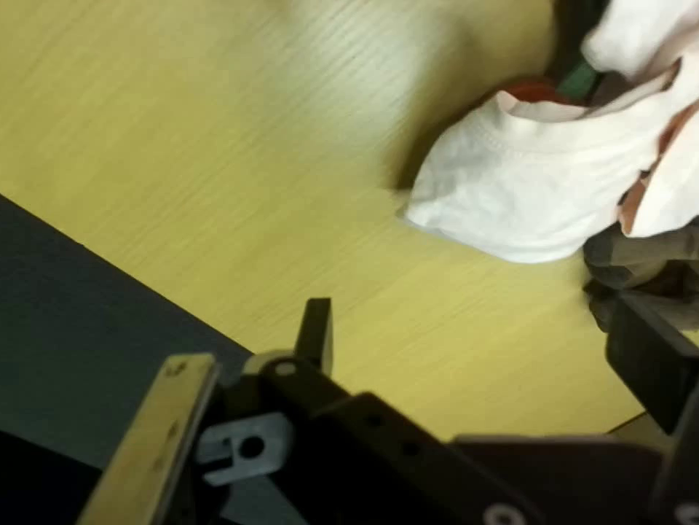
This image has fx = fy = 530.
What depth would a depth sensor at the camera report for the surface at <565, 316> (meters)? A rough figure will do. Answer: 0.45
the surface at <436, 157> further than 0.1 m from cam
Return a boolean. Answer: True
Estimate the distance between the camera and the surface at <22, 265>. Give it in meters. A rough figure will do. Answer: 1.39
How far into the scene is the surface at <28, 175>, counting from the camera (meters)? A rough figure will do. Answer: 0.34
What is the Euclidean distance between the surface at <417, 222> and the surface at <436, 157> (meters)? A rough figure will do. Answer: 0.04
